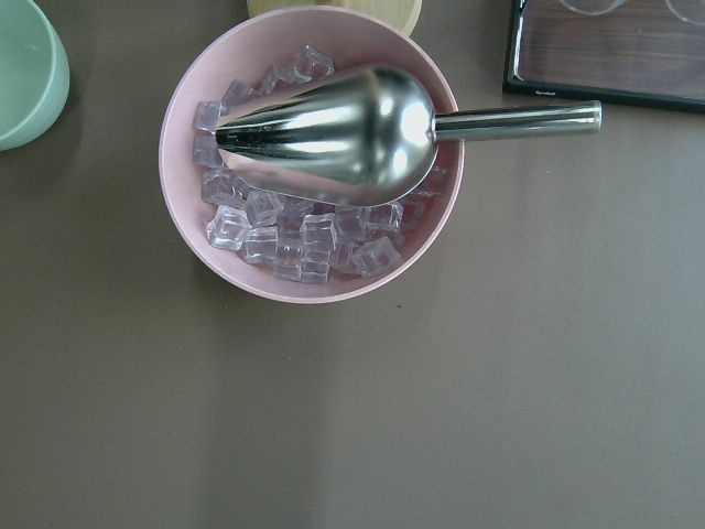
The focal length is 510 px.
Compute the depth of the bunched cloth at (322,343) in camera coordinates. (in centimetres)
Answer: Not in this picture
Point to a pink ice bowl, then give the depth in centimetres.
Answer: (300,249), 36.6 centimeters
